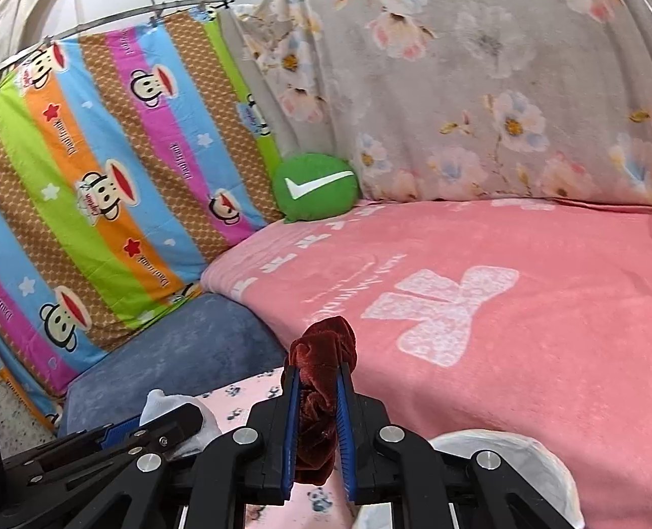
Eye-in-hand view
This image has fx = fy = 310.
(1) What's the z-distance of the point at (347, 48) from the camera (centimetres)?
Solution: 86.5
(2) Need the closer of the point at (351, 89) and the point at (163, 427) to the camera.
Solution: point at (163, 427)
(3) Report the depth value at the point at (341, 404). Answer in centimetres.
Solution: 9.2
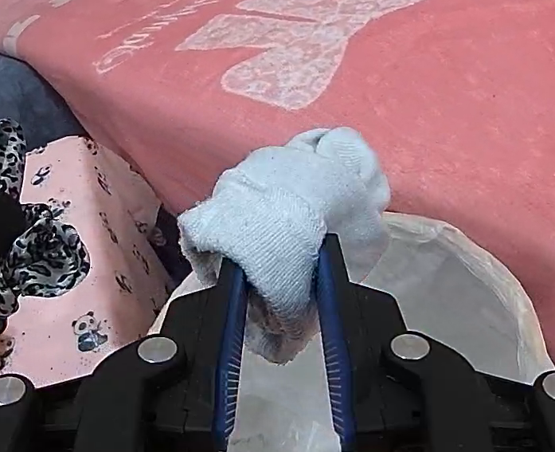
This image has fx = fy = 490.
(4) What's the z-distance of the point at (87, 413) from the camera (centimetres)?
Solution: 6.8
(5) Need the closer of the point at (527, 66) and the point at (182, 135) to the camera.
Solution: point at (527, 66)
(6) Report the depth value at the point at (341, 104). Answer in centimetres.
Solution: 38.5
